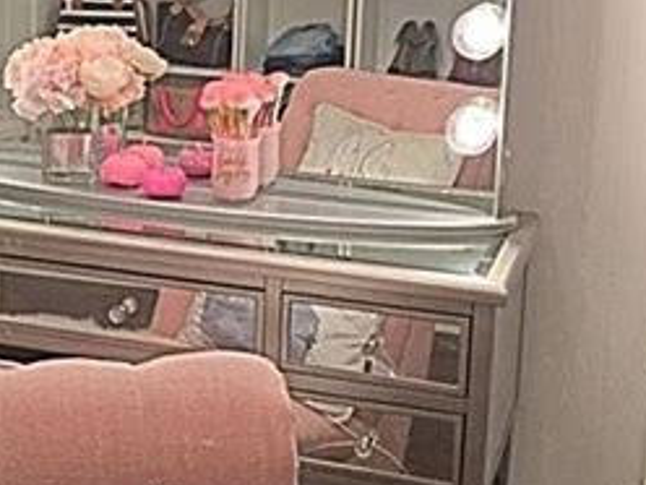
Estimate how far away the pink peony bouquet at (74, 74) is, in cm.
291.2
